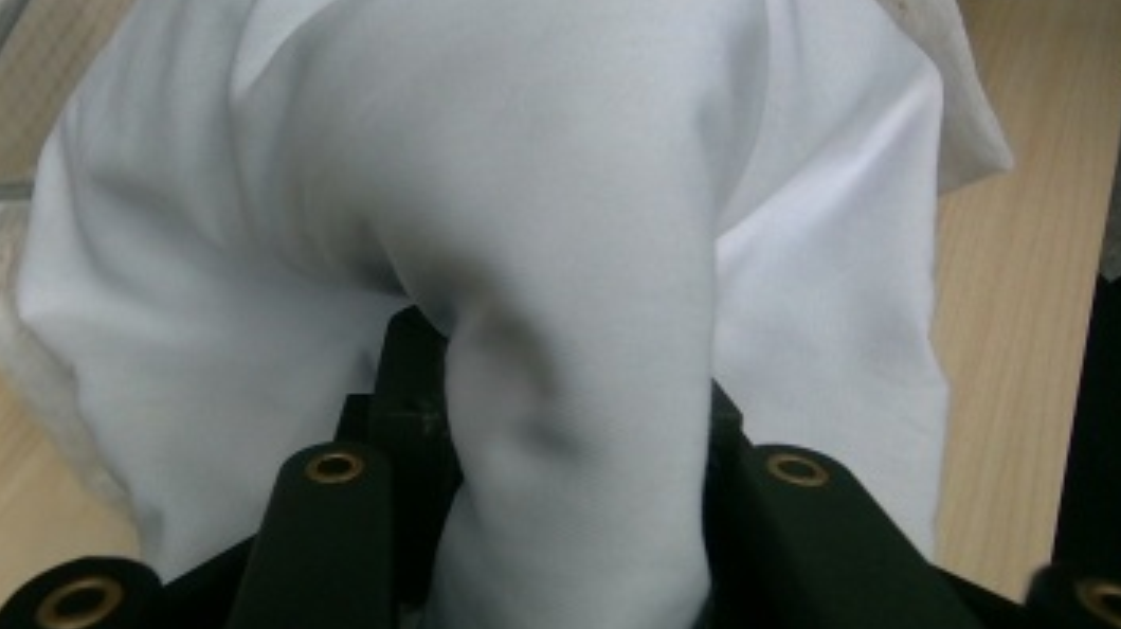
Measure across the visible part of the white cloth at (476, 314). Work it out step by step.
Physical size ≈ 16.3 cm
Edge pixels: (23, 314), (928, 314)
Size in the image = 928 - 23 = 905 px
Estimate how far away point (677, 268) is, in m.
0.066
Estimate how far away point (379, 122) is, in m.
0.080
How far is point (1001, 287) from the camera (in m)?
0.221
